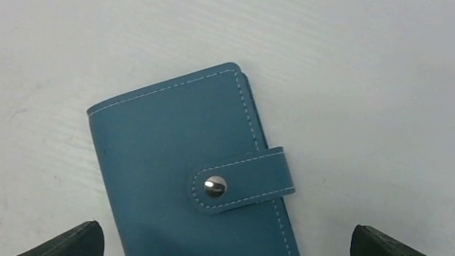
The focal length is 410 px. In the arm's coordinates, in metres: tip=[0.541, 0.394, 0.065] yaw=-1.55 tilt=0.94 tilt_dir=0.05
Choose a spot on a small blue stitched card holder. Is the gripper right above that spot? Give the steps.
Small blue stitched card holder: pixel (196, 177)
Going straight down, the gripper lands at: (228, 229)
Error right in the image ≈ -0.013 m
Error up in the image ≈ 0.021 m
Image right, in the arm's axes = (cos(yaw), sin(yaw)) = (cos(-1.55), sin(-1.55)) = (0.021, -1.000)
Image up, in the arm's axes = (-sin(yaw), cos(yaw)) = (1.000, 0.021)
Move = error right · image right + error up · image up = -0.013 · (0.021, -1.000) + 0.021 · (1.000, 0.021) = (0.021, 0.013) m
Goal = tip + move = (0.541, 0.394) + (0.021, 0.013) = (0.562, 0.407) m
Length of the move = √(0.021² + 0.013²) = 0.025 m
Lined up (within 0.02 m)? 0.025 ≥ 0.02, so no
